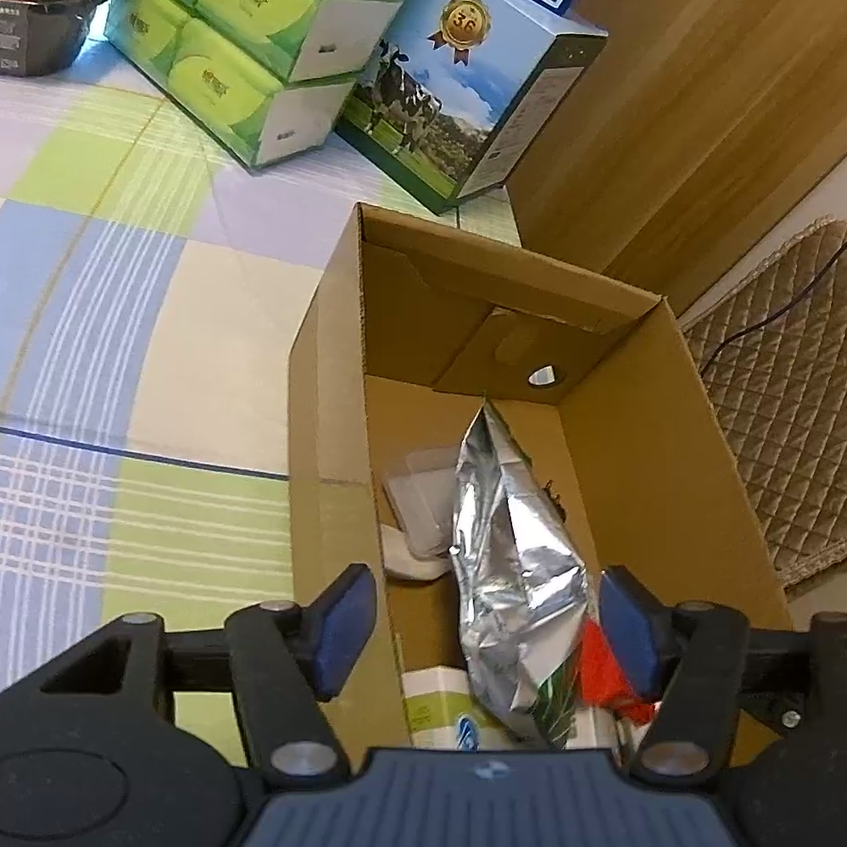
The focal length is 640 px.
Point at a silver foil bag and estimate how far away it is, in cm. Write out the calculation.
Position in the image: (512, 564)
Endpoints: (457, 582), (586, 567)
Span in the image = √((586 - 457)² + (582 - 567)²) = 130 px
True span ≈ 6.1 cm
Depth = focal length · true span / span in the image = 640 · 6.1 / 130 = 30.0 cm
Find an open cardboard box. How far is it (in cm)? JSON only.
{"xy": [325, 428], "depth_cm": 27.2}
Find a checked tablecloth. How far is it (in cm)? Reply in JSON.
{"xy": [37, 326], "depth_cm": 29.8}
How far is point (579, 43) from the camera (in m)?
0.450
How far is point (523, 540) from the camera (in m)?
0.295
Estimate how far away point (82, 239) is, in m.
0.342
